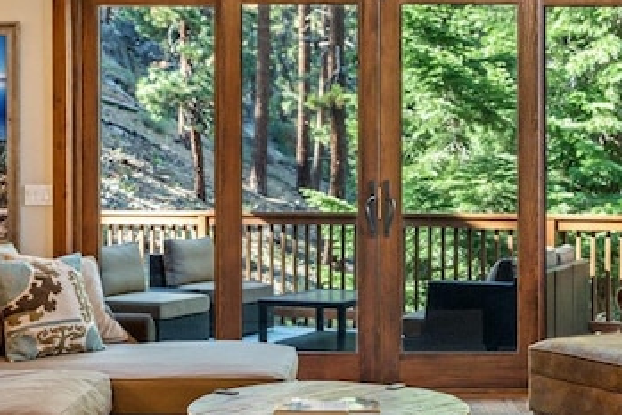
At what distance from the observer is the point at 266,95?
225 inches

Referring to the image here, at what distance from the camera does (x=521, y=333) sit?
18.5ft

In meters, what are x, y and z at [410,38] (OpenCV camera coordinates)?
(0.54, -0.92, 5.69)

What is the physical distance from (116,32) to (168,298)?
4.87 feet

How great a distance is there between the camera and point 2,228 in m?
5.70

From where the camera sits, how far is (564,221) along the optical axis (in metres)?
5.69

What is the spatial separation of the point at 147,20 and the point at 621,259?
291 centimetres

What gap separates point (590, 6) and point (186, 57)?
2.24m

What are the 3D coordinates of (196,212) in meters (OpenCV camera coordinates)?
(-0.62, 0.03, 5.78)

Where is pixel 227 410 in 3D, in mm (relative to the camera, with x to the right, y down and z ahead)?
(-239, 584, 3038)

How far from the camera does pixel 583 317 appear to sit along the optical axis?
5708mm

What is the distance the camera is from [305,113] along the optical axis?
5715 mm

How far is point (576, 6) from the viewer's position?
18.7ft

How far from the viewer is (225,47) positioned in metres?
5.73

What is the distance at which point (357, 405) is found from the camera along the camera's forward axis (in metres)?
3.06

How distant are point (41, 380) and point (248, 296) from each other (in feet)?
7.38

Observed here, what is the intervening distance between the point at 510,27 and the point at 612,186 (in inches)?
40.6

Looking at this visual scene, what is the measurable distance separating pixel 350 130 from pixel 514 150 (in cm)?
90
